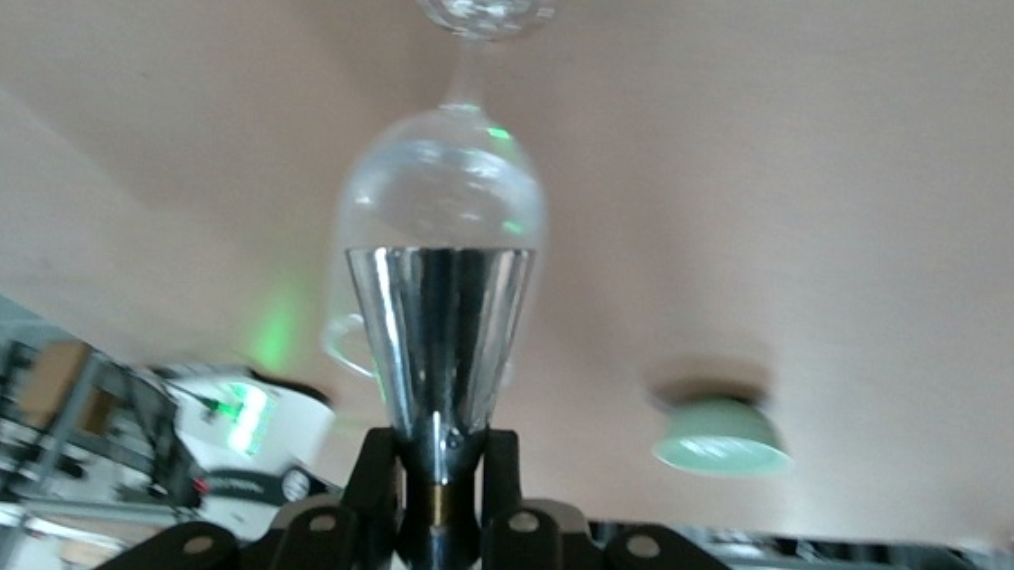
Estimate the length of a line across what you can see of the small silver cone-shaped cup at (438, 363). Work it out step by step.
Physical size: about 5.0 cm
Edge pixels: (436, 484), (440, 249)
Apparent size = sqrt((440 - 436)^2 + (484 - 249)^2) = 235 px
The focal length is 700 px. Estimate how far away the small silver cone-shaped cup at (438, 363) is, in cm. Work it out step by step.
Distance = focal length * physical size / apparent size = 700 * 5.0 / 235 = 14.9 cm
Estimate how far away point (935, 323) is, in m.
0.559
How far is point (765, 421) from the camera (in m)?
0.734
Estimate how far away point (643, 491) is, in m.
1.144
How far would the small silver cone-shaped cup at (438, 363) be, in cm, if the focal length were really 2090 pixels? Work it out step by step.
Distance = focal length * physical size / apparent size = 2090 * 5.0 / 235 = 44.5 cm
